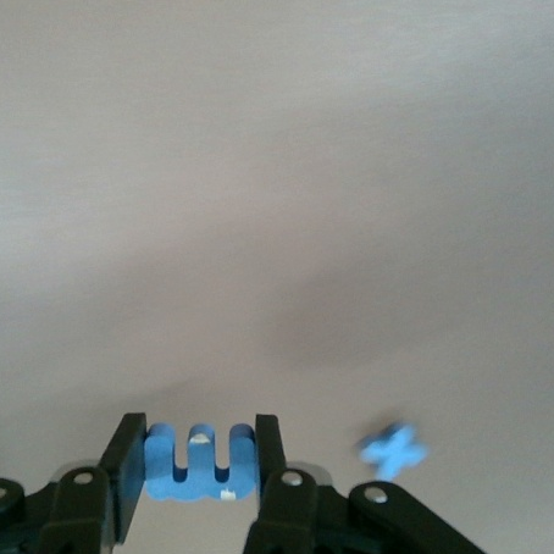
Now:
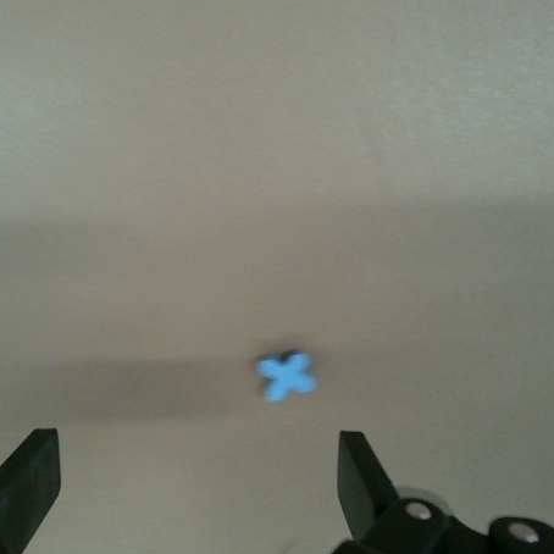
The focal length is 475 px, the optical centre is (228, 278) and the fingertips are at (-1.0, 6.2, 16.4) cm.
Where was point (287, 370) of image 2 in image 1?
[393, 448]
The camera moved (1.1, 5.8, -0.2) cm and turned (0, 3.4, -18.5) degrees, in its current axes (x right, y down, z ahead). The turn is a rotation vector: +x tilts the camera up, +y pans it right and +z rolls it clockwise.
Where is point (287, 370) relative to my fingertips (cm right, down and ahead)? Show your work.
In image 1: (393, 448)
Lens distortion: small
Corrected for the turn = (393, 448) rotated by (0, -3.4, 18.5) degrees = (301, 484)
Parallax in y = 484 - 370 = 114 px
Pixels from centre = 484 - 278 = 206 px
Depth = (focal length * move down - pixels from centre * move ahead) / parallax = (475 * 5.8 - 206 * (-0.2)) / 114 = (2755 - (-41.2)) / 114 = 2796.2 / 114 = 24.5 cm
Right of the camera = (x - centre x) * depth / focal length = (287 - 228) * 24.5 / 475 = 3.0 cm
Down from the camera = (y - centre y) * depth / focal length = (370 - 278) * 24.5 / 475 = 4.7 cm
Offset = (right, down, depth) - fingertips = (3.0, 4.7, 24.5) - (-1.0, 6.2, 16.4) = (4.0, -1.5, 8.1) cm
Is that point where the fingertips would close? no
